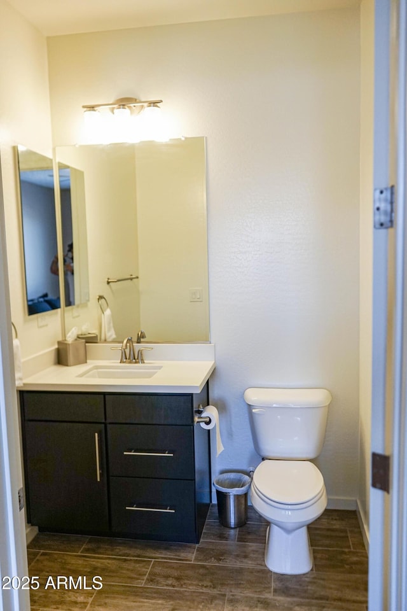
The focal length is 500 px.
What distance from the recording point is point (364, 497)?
2.60m

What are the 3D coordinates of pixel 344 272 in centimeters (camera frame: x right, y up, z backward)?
(77, 18, -276)

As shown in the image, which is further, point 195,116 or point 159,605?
point 195,116

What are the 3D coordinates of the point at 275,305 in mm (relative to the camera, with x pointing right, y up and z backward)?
(403, 2, -2840)

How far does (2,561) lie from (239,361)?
1978 millimetres

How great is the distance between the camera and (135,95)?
2859mm

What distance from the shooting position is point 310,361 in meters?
2.84

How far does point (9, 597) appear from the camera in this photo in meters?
1.05

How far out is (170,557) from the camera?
247 cm

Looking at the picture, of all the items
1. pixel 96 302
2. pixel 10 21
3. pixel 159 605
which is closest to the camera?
pixel 159 605

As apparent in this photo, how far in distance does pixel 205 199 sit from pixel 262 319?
75 cm

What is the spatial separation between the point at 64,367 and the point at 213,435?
3.12 ft

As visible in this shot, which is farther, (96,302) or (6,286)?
(96,302)

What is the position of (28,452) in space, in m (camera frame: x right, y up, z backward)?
(-0.90, -0.76, -2.61)

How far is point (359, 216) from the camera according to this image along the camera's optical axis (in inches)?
107

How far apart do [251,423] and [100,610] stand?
44.4 inches

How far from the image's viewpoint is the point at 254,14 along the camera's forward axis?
2.67m

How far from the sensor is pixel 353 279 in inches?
108

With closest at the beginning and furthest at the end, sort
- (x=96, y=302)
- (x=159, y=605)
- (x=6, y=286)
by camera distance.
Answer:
1. (x=6, y=286)
2. (x=159, y=605)
3. (x=96, y=302)

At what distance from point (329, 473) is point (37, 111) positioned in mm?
2621

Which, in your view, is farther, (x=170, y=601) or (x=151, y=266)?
(x=151, y=266)

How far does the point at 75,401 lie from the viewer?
99.9 inches

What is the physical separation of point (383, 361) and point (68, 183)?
2.45 m
